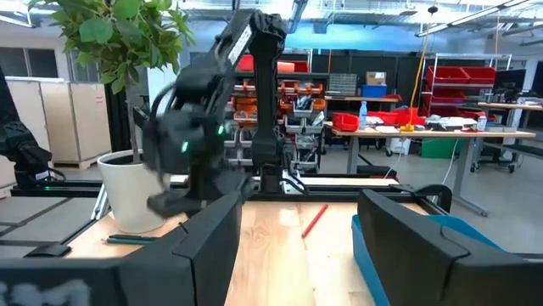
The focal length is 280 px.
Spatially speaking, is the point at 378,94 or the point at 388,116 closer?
the point at 388,116

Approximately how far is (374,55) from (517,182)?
2.67 meters

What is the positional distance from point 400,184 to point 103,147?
3.97 meters

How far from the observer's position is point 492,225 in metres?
2.35

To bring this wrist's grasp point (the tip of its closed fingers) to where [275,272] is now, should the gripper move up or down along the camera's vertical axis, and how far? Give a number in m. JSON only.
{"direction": "down", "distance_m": 0.161}

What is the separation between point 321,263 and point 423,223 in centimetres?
39.9

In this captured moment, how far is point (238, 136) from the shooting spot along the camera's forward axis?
2.32 m

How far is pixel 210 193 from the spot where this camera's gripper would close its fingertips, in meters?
0.33

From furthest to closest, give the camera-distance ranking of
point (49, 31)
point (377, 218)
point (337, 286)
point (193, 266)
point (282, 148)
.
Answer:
point (49, 31) → point (282, 148) → point (337, 286) → point (377, 218) → point (193, 266)

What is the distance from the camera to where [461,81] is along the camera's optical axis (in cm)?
381.3

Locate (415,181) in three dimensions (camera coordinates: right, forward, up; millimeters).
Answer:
(1681, 3213, -318)

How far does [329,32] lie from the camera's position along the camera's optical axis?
15.946 feet

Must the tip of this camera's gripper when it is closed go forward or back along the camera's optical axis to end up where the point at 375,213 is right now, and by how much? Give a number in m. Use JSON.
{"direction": "back", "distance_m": 0.019}

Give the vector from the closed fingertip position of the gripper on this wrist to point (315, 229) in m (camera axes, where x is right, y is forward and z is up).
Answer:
(0.074, 0.435, -0.131)

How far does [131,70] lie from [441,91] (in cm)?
448.4

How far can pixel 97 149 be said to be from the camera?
364.7cm

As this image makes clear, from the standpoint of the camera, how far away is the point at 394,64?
14.776ft

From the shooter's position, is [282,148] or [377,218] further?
[282,148]

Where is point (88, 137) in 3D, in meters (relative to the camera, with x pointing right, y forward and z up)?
(-2.408, 3.555, 0.224)

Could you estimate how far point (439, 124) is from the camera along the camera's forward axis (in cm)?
253.3

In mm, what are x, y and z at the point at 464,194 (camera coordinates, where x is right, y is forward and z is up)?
(2116, 2994, -439)

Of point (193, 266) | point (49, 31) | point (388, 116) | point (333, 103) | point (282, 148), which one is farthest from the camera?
point (49, 31)

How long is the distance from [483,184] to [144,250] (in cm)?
424.9

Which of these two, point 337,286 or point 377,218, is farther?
point 337,286

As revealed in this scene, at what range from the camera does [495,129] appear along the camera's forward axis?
2.60m

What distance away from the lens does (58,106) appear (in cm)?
331.4

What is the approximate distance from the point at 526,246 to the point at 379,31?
4031 millimetres
